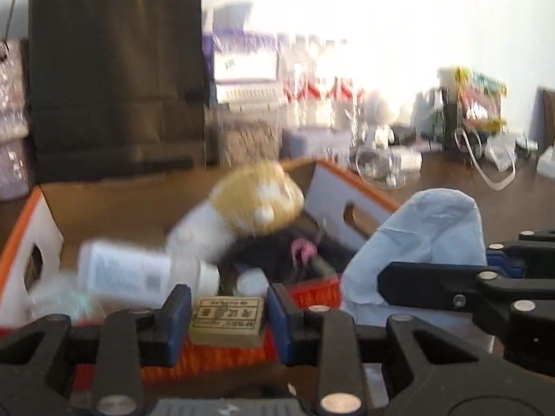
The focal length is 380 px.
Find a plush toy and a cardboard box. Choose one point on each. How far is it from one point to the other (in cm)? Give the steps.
Plush toy: at (256, 200), depth ≈ 29.1 cm
Cardboard box: at (136, 210), depth ≈ 41.2 cm
Difference in the image plane ≈ 12.3 cm
Depth difference = 41.2 - 29.1 = 12.1 cm
Straight-line distance = √(difference in the image plane² + depth difference²) = √(12.3² + 12.1²) = 17.3 cm
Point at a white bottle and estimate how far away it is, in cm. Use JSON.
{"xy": [136, 277], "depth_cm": 25.1}
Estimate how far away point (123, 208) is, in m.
0.407
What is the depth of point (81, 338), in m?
0.089
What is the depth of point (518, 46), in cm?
79.5
